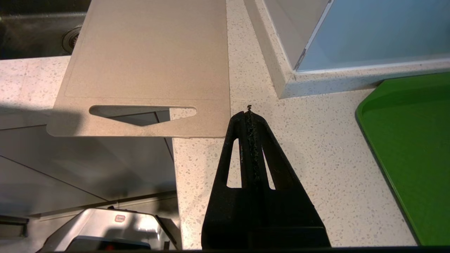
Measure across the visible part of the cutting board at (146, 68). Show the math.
Actual span ≈ 25.0 cm
Edges: (67, 68), (227, 68)
Apparent span = 227 - 67 = 160 px
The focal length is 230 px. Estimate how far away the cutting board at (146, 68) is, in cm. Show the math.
Depth = focal length × actual span / apparent span = 230 × 25.0 / 160 = 35.9 cm
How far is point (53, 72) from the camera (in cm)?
34.2
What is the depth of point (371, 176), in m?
0.33
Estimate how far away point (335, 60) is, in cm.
33.2
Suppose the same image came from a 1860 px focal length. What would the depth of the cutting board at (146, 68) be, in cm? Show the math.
Depth = focal length × actual span / apparent span = 1860 × 25.0 / 160 = 290.6 cm
